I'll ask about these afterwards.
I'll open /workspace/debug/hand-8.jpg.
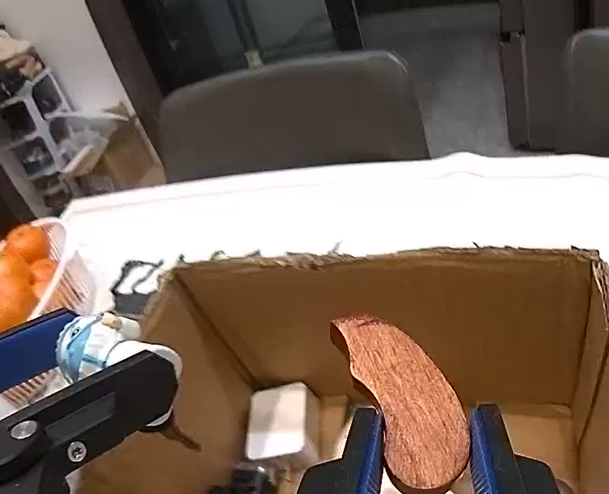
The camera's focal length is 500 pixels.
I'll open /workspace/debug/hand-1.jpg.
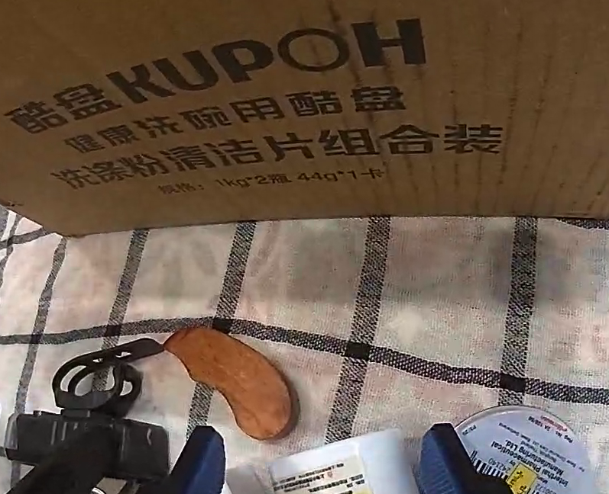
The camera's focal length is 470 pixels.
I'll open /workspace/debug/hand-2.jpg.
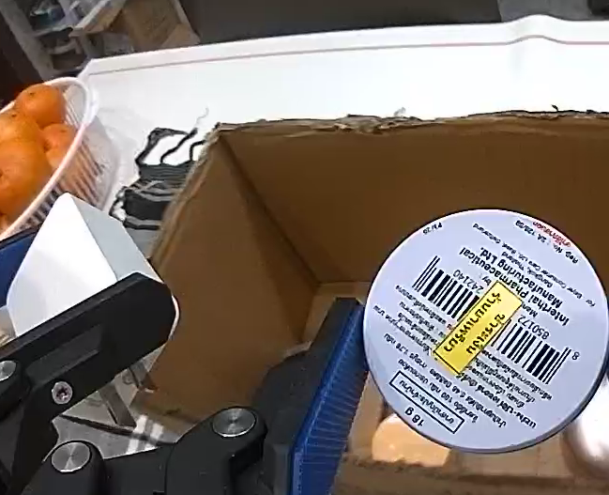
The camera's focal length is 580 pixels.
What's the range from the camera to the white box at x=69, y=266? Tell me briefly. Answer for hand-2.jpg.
Depth: 15.1 cm.

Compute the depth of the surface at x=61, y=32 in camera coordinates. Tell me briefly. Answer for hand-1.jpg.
The surface at x=61, y=32 sits about 7.6 cm away.

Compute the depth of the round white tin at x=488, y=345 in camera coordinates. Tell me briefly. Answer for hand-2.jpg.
Approximately 10.5 cm.

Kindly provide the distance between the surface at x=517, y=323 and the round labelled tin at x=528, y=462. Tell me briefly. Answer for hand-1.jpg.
It's about 4.6 cm.

